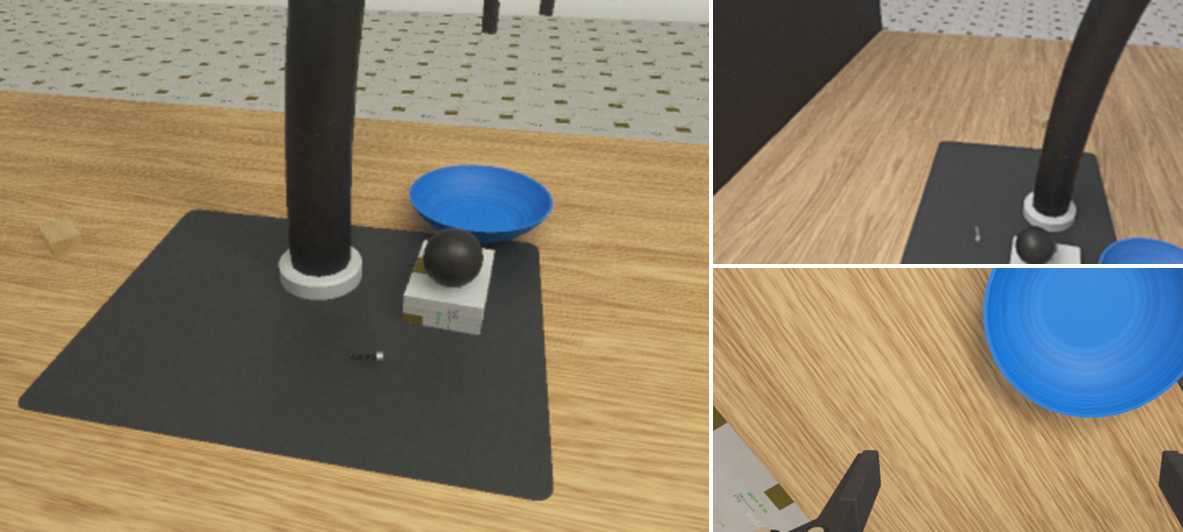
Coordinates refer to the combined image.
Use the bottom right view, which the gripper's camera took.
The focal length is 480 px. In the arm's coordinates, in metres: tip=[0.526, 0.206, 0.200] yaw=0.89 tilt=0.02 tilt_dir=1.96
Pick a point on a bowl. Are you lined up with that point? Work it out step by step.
Bowl: at (1097, 305)
Going straight down, the gripper lands at: (1005, 332)
Error right in the image ~ 0.076 m
Error up in the image ~ 0.017 m
Image right, in the arm's axes = (cos(yaw), sin(yaw)) = (cos(0.89), sin(0.89)) = (0.629, 0.777)
Image up, in the arm's axes = (-sin(yaw), cos(yaw)) = (-0.777, 0.629)
Move = error right * image right + error up * image up = 0.076 * (0.629, 0.777) + 0.017 * (-0.777, 0.629) = (0.035, 0.070) m
New position = tip + move = (0.526, 0.206) + (0.035, 0.070) = (0.561, 0.276) m
Distance to move = sqrt(0.035**2 + 0.070**2) = 0.078 m
Lined up (within 0.02 m)? 0.078 >= 0.02, so no
